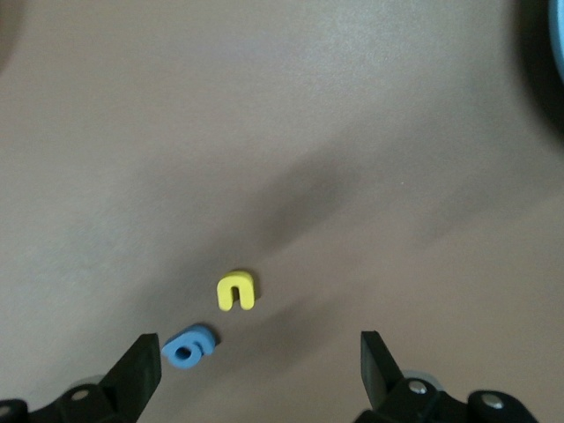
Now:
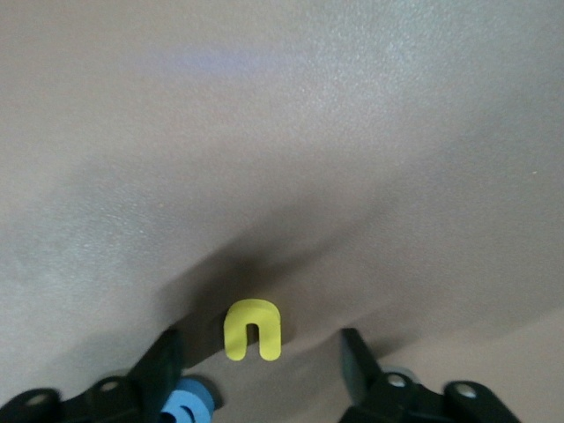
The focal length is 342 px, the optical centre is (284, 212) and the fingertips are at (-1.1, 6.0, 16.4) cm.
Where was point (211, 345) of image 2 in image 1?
[210, 301]
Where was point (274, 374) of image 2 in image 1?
[252, 319]
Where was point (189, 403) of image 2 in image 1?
[198, 339]
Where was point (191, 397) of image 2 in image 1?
[200, 336]
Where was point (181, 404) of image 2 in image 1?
[194, 340]
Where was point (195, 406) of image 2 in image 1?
[202, 341]
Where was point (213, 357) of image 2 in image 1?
[212, 309]
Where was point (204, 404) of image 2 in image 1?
[208, 339]
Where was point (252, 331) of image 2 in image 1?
[235, 291]
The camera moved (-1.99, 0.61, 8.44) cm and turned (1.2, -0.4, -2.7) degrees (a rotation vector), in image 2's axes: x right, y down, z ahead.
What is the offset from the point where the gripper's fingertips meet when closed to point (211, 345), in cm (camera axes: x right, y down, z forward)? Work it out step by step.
In image 1: (210, 301)
Lens distortion: small
Without the rotation = (210, 301) rotated by (-1.2, 0.4, 2.7) degrees = (208, 305)
Parallax in y = 305 − 345 = -40 px
Pixels from centre = 305 − 212 = 93 px
Depth = (focal length × move down − pixels from centre × move ahead) ÷ parallax = (342 × 0.61 − 93 × 8.44) ÷ (-40) = (208.62 − 784.92) ÷ (-40) = -576.3 ÷ (-40) = 14.4 cm
Right of the camera = (x − centre x) × depth ÷ focal length = (211 − 284) × 14.4 ÷ 342 = -3.1 cm
Down from the camera = (y − centre y) × depth ÷ focal length = (345 − 212) × 14.4 ÷ 342 = 5.6 cm
Offset = (right, down, depth) − fingertips = (-3.1, 5.6, 14.4) − (-1.1, 6.0, 16.4) = (-2.0, -0.4, -2.0) cm
Between the fingers? yes
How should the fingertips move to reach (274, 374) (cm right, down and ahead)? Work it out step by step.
In image 1: (252, 319)
Lens distortion: small
Without the rotation = (252, 319) rotated by (-1.2, 0.4, 2.7) degrees = (249, 325)
Parallax in y = 325 − 374 = -49 px
Pixels from centre = 325 − 212 = 113 px
Depth = (focal length × move down − pixels from centre × move ahead) ÷ parallax = (342 × 0.61 − 113 × 8.44) ÷ (-49) = (208.62 − 953.72) ÷ (-49) = -745.1 ÷ (-49) = 15.2 cm
Right of the camera = (x − centre x) × depth ÷ focal length = (274 − 284) × 15.2 ÷ 342 = -0.4 cm
Down from the camera = (y − centre y) × depth ÷ focal length = (374 − 212) × 15.2 ÷ 342 = 7.2 cm
Offset = (right, down, depth) − fingertips = (-0.4, 7.2, 15.2) − (-1.1, 6.0, 16.4) = (0.7, 1.2, -1.2) cm
Between the fingers? maybe
